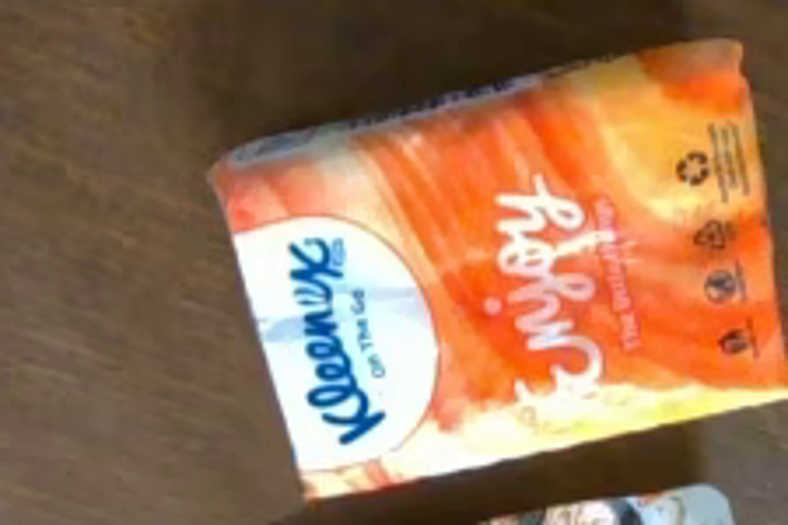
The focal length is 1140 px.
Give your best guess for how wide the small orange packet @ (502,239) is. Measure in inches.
Roughly 2.8 inches.
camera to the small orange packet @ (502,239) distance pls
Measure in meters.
Roughly 0.157 meters.
